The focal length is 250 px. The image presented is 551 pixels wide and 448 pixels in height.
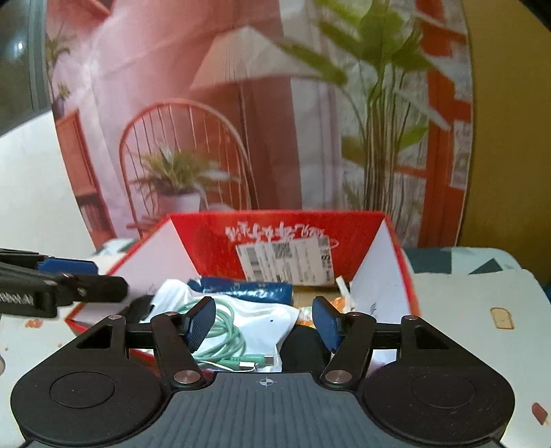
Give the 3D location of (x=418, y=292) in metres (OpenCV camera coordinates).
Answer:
(0.229, 0.077, 0.325)

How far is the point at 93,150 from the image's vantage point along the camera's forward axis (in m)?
0.64

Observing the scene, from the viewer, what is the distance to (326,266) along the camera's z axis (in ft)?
1.09

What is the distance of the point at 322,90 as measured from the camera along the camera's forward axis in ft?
1.41

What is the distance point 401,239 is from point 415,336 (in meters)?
0.53

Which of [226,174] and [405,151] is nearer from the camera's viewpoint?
[405,151]

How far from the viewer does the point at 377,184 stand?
49.6cm

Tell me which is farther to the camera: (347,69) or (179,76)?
(179,76)

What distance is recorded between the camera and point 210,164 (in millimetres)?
578

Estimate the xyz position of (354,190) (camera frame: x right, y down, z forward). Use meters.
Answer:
(0.195, -0.107, 0.522)

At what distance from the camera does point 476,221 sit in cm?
43.4

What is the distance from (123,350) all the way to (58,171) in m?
1.19

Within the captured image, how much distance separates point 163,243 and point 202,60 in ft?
1.33

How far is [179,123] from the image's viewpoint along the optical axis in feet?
1.76

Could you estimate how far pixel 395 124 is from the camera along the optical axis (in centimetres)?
41.8

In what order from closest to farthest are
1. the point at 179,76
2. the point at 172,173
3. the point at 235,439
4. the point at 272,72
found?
the point at 235,439, the point at 272,72, the point at 179,76, the point at 172,173

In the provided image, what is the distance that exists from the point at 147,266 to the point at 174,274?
53 millimetres

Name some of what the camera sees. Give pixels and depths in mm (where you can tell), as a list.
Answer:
- blue packet (248,289): 285 mm
- coiled green cable (224,331)
- red cardboard box (207,238): 362 mm
